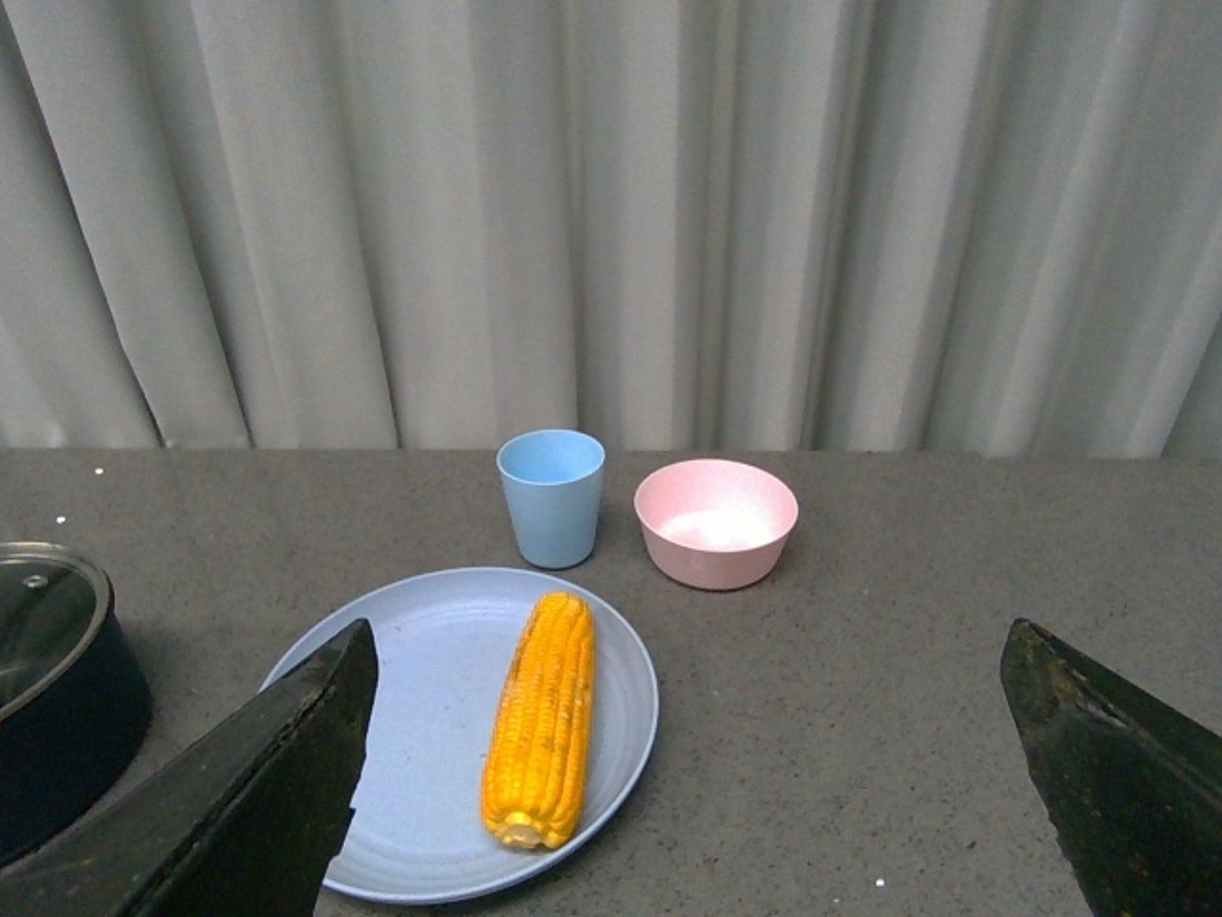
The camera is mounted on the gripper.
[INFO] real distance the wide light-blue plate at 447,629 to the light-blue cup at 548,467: 14.7 centimeters
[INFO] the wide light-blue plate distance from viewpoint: 50.0 centimeters
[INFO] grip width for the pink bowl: 11.4 centimeters
